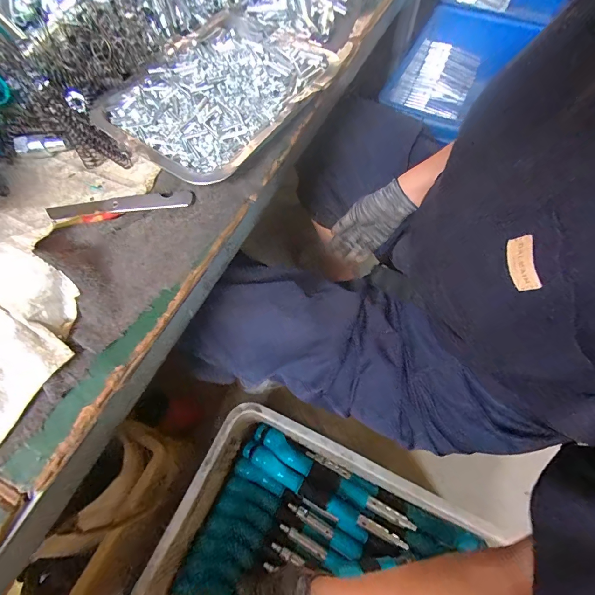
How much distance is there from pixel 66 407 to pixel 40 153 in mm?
281

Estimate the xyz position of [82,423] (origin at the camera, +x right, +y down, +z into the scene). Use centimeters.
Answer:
(-16.6, 9.7, 26.3)

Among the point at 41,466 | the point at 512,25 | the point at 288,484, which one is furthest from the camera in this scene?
the point at 512,25

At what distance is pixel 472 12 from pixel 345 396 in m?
0.981

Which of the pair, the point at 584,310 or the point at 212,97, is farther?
the point at 212,97

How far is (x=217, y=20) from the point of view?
42.8 cm

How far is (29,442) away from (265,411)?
0.346 m

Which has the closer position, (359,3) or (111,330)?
(111,330)

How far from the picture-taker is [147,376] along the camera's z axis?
0.318m

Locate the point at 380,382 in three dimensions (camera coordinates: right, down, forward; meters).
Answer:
(0.100, 0.102, 0.414)

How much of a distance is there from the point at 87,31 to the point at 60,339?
0.324m

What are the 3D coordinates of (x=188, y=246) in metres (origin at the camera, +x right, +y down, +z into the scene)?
(-0.105, -0.048, 0.326)

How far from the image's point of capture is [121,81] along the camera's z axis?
0.373m

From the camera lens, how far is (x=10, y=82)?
36.6cm

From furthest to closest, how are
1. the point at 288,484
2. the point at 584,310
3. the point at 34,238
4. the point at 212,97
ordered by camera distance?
the point at 288,484 > the point at 212,97 > the point at 34,238 > the point at 584,310

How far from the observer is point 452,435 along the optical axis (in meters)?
0.397

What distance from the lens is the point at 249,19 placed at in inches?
17.35

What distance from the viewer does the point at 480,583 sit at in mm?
263

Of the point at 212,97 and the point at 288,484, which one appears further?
the point at 288,484

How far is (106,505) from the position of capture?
487 millimetres

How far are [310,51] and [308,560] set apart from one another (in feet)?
2.689

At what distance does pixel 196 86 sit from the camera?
0.377 m

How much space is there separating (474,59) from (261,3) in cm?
66.6
